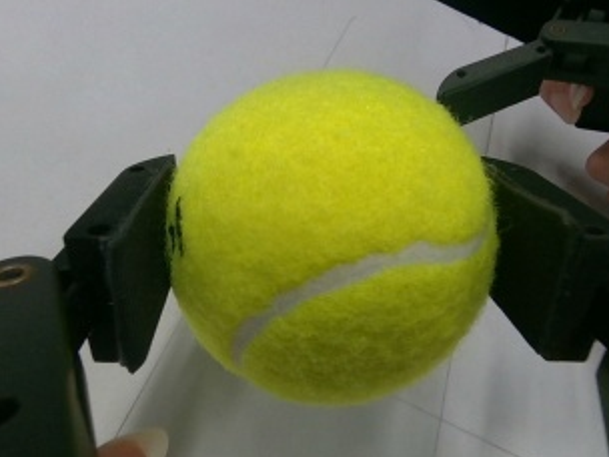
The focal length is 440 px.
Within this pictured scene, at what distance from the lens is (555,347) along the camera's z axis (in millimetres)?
81

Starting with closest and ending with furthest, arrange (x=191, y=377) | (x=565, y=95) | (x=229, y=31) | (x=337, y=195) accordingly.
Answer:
(x=337, y=195) → (x=191, y=377) → (x=565, y=95) → (x=229, y=31)

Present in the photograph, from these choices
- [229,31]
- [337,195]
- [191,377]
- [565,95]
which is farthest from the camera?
[229,31]

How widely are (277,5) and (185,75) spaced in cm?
8.0

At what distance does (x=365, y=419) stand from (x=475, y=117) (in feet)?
0.383

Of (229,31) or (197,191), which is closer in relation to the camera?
(197,191)

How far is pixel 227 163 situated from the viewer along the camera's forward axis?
0.207 feet

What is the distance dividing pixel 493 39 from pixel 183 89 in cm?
21.8

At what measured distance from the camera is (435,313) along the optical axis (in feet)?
0.207

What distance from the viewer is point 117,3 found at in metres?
0.196

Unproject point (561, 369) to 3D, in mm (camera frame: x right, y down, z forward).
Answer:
(103, 56, 176)

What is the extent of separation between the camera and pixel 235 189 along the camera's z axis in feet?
0.200

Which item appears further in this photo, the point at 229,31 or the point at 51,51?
the point at 229,31

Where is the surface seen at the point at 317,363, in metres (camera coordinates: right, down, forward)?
(0.002, 0.020, 0.063)

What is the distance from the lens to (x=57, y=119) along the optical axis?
15.7 cm

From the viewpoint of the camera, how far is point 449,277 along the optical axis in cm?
6.3

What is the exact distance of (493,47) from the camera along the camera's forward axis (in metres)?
0.284

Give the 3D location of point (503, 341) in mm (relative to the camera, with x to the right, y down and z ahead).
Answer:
(79, 45, 173)

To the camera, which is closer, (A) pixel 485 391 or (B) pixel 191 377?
(B) pixel 191 377

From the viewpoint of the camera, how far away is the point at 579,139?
25.9 centimetres

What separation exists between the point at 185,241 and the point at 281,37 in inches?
7.21

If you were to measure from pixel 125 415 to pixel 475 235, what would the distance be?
106mm

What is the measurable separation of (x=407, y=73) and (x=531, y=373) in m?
0.161
